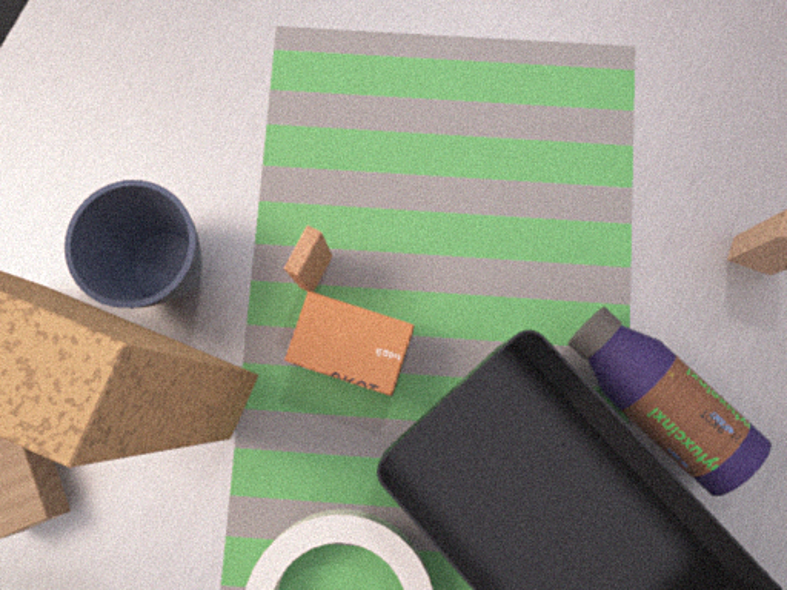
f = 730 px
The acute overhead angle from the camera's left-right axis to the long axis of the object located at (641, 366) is 44°.
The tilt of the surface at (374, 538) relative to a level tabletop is 0°.
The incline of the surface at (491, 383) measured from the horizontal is 0°.
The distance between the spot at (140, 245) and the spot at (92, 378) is 24.0 centimeters.
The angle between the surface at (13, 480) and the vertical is 90°.
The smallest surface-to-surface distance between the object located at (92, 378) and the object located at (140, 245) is 0.5 centimeters.
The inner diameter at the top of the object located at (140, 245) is 6.4 centimeters.
